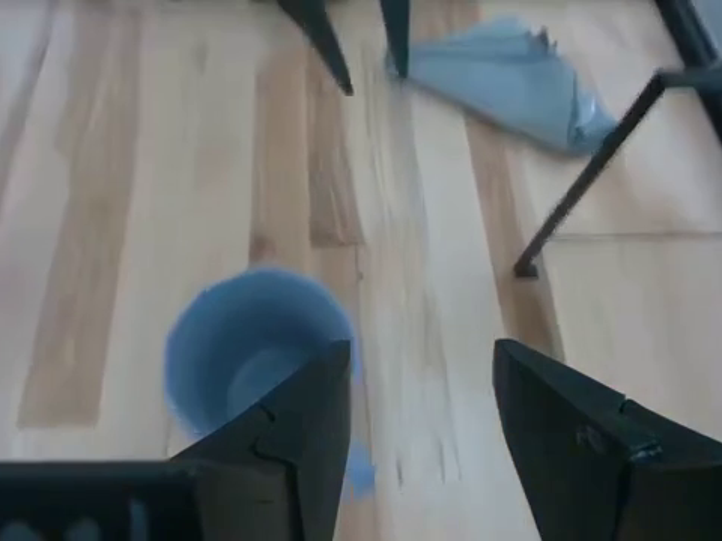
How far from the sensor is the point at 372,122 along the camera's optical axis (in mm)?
407

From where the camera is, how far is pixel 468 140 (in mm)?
403

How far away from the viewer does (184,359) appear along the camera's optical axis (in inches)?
9.14

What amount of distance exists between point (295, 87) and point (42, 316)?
0.849 ft

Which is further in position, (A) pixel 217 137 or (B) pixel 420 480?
(A) pixel 217 137

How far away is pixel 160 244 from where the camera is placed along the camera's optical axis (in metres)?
0.352

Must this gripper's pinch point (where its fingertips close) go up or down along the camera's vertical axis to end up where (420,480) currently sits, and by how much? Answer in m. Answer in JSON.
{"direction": "down", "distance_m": 0.107}

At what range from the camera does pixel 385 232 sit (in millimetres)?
363

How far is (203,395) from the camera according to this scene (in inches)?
9.88

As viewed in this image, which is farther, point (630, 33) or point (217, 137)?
point (630, 33)

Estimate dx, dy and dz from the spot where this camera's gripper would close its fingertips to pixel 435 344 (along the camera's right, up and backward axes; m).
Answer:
(0.036, -0.031, -0.219)

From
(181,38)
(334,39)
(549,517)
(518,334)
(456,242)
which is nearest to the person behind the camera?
(549,517)

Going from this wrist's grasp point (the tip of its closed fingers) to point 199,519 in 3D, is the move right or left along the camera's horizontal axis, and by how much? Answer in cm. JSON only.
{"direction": "left", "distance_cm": 2.7}

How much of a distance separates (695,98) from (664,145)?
0.238 ft

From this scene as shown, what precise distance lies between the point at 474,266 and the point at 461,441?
0.402 feet

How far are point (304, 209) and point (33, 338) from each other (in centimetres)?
19.7

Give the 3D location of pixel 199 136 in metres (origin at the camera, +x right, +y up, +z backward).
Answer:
(-0.129, 0.107, -0.394)

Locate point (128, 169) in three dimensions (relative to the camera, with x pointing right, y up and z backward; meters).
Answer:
(-0.177, 0.077, -0.378)

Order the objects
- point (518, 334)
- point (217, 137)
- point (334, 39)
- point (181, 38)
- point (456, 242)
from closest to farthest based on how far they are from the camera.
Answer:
point (334, 39)
point (518, 334)
point (456, 242)
point (217, 137)
point (181, 38)

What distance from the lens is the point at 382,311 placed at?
336 mm

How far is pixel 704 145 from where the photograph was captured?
16.22 inches

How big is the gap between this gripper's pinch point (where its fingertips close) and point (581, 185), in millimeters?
189

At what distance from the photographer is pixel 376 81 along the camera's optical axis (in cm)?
42.7

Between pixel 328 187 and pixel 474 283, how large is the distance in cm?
13.2

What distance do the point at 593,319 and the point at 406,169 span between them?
0.592ft

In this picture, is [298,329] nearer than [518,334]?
Yes

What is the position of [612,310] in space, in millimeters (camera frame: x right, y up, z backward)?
(155, -24, -293)
